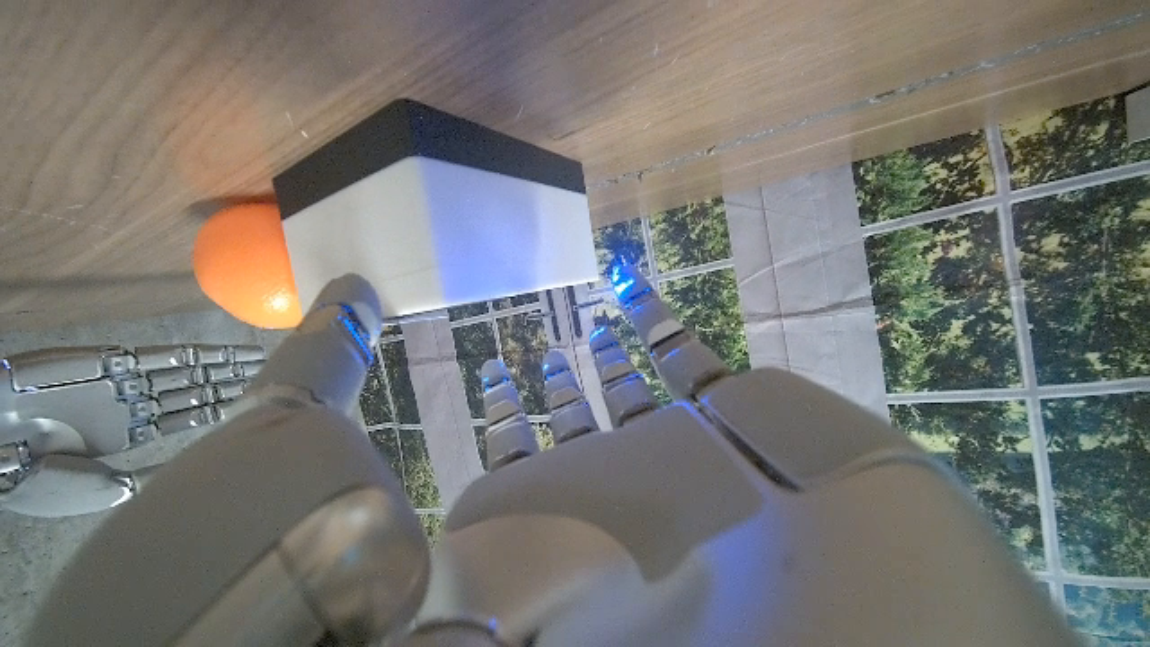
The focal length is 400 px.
[request] What is the Euclidean distance between the puzzle @ (441, 209) and the orange @ (243, 263)?
A) 31.1 cm
B) 14.2 cm
[reply] B)
[request] Can u tell how long the puzzle is
A) 66.5 cm
B) 18.4 cm
C) 43.3 cm
D) 28.3 cm
[reply] B)
[request] Give the depth of the orange relative to the camera.
A) 23.3 cm
B) 8.2 cm
C) 13.8 cm
D) 39.2 cm
[reply] A)
